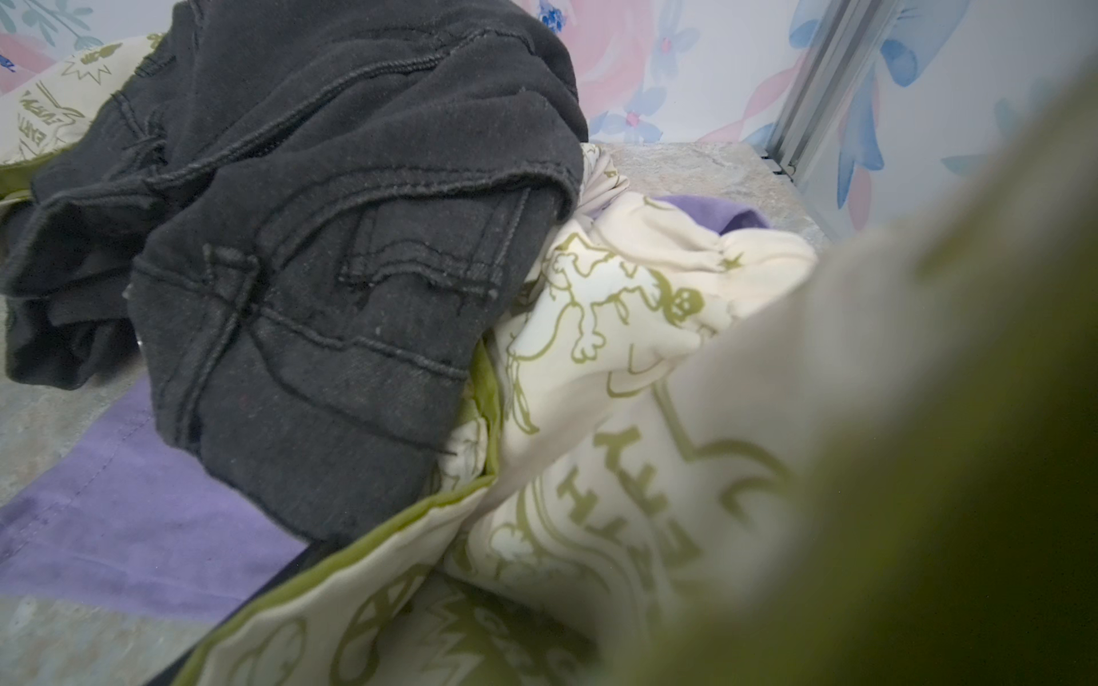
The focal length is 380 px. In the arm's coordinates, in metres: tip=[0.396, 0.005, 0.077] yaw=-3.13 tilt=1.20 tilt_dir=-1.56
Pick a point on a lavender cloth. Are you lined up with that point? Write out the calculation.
Lavender cloth: pixel (123, 532)
Where the gripper would land if lowered straight down: (517, 613)
Offset right in the image ≈ -0.164 m
Offset up in the image ≈ 0.029 m
Image right, in the arm's axes = (cos(yaw), sin(yaw)) = (cos(-3.13), sin(-3.13)) = (-1.000, -0.012)
Image up, in the arm's axes = (-sin(yaw), cos(yaw)) = (0.012, -1.000)
Move = offset right * image right + offset up * image up = -0.164 * (-1.000, -0.012) + 0.029 * (0.012, -1.000) = (0.164, -0.027) m
New position = tip + move = (0.396, 0.005) + (0.164, -0.027) = (0.560, -0.022) m
Distance to move = sqrt(0.164^2 + (-0.027)^2) = 0.166 m
Lined up (within 0.02 m)? 0.166 >= 0.02, so no
